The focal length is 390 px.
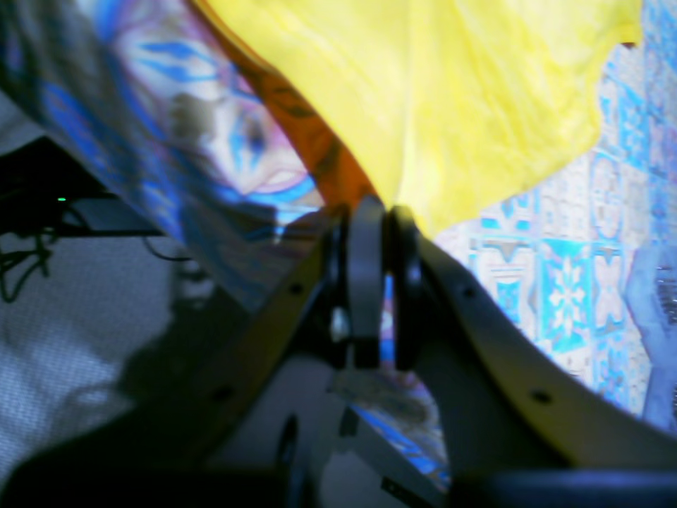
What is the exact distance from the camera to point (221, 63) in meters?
0.142

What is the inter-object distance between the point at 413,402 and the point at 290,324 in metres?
0.151

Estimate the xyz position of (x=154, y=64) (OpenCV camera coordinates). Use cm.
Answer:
(-6.0, -6.2, 13.4)

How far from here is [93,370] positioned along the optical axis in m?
0.754

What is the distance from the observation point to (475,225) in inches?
9.06

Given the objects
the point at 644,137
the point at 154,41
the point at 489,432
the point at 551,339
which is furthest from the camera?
the point at 644,137

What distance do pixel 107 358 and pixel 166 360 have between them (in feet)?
0.328

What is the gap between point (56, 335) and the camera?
0.728 m

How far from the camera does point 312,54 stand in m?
0.137

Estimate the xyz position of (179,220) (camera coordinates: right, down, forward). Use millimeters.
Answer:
(-64, -14, 166)

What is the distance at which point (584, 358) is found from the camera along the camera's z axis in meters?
0.314

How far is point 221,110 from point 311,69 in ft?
0.116

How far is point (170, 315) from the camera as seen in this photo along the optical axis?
0.828 m

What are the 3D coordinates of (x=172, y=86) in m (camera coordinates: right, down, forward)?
(-0.055, -0.057, 0.137)

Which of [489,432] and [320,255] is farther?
[320,255]

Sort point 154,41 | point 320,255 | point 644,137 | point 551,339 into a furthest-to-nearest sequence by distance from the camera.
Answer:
point 644,137 → point 551,339 → point 154,41 → point 320,255

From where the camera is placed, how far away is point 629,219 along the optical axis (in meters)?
0.394

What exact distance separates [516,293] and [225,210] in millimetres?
200

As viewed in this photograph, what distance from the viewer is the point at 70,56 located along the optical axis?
138 mm

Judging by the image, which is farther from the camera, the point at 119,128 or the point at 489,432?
the point at 119,128

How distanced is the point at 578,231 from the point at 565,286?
56 mm

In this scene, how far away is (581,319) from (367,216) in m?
0.298
